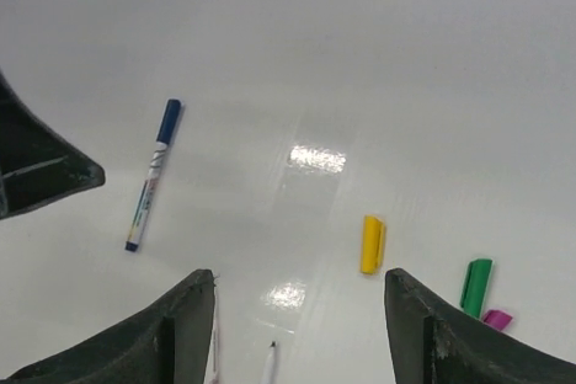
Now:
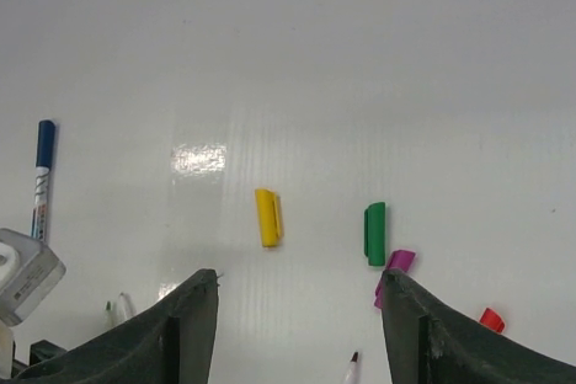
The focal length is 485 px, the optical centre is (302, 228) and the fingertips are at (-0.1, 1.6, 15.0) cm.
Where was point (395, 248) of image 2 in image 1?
[493, 306]
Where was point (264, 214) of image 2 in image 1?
[368, 242]
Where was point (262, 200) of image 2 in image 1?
[370, 227]
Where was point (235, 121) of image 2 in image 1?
[358, 141]
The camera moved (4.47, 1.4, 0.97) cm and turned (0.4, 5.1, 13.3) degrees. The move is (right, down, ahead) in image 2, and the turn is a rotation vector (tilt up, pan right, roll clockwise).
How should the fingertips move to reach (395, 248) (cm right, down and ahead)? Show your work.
Same point in image 1: (493, 306)
Lens distortion: small
Without the rotation = (493, 306) rotated by (-0.4, -5.1, -13.3) degrees = (458, 267)
Shift in x = 458 - 395 = 63 px
Pixels from centre = 458 - 302 = 156 px
Depth = (focal length × move right - pixels from centre × move ahead) / shift = (485 × 4.47 - 156 × 0.97) / 63 = (2167.95 - 151.32) / 63 = 2016.63 / 63 = 32.0 cm
Right of the camera = (x - centre x) × depth / focal length = (395 - 302) × 32.0 / 485 = 6.1 cm
Down from the camera = (y - centre y) × depth / focal length = (248 - 228) × 32.0 / 485 = 1.3 cm
Offset = (right, down, depth) - fingertips = (6.1, 1.3, 32.0) - (-0.1, 1.6, 15.0) = (6.2, -0.3, 17.0) cm
If I closed now, would that point be between the fingertips? no
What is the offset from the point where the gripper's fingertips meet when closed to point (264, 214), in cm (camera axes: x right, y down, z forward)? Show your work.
Same point in image 1: (368, 242)
Lens distortion: small
Without the rotation = (368, 242) rotated by (-0.4, -5.1, -13.3) degrees = (327, 235)
Shift in x = 327 - 264 = 63 px
Pixels from centre = 327 - 302 = 25 px
Depth = (focal length × move right - pixels from centre × move ahead) / shift = (485 × 4.47 - 25 × 0.97) / 63 = (2167.95 - 24.25) / 63 = 2143.7 / 63 = 34.0 cm
Right of the camera = (x - centre x) × depth / focal length = (264 - 302) × 34.0 / 485 = -2.7 cm
Down from the camera = (y - centre y) × depth / focal length = (214 - 228) × 34.0 / 485 = -1.0 cm
Offset = (right, down, depth) - fingertips = (-2.7, -1.0, 34.0) - (-0.1, 1.6, 15.0) = (-2.6, -2.6, 19.0) cm
If I closed now, would that point be between the fingertips? no
